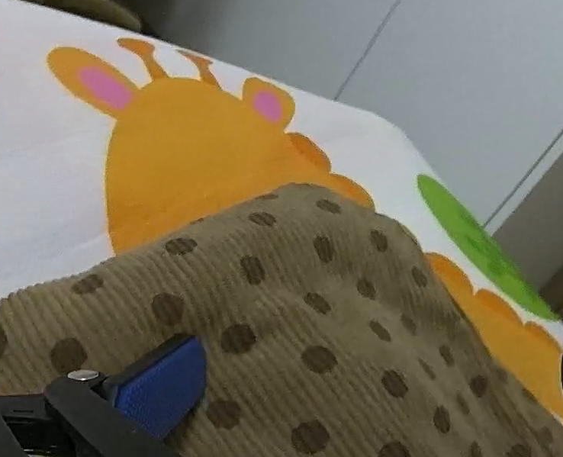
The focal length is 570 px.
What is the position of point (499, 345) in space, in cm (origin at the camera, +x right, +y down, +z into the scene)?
(12.9, 7.2, 32.3)

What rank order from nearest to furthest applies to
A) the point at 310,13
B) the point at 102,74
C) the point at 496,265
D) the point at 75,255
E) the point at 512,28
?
the point at 75,255 < the point at 102,74 < the point at 496,265 < the point at 512,28 < the point at 310,13

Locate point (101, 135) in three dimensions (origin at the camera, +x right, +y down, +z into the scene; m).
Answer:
(-0.098, -0.048, 0.296)

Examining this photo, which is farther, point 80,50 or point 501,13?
point 501,13

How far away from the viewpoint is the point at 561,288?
124.4cm

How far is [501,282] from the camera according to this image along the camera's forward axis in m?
0.389

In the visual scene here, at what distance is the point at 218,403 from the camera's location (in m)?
0.131

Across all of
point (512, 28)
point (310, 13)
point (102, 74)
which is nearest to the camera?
point (102, 74)

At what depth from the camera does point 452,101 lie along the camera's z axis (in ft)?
2.804

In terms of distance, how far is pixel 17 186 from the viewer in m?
0.246

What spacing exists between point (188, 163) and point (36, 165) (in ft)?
0.289

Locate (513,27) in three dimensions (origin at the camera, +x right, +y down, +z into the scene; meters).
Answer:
(0.335, -0.299, 0.757)

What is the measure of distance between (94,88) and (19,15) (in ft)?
0.275

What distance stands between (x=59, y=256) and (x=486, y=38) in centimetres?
75.5

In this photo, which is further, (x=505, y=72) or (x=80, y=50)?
(x=505, y=72)

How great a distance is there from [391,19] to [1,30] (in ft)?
2.508

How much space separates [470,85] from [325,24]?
0.360 metres

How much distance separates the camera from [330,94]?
105.8 cm

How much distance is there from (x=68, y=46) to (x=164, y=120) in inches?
3.25

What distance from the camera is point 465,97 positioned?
2.736 ft

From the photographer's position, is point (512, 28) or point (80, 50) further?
point (512, 28)

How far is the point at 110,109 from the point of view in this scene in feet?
1.026

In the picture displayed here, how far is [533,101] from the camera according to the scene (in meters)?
0.747
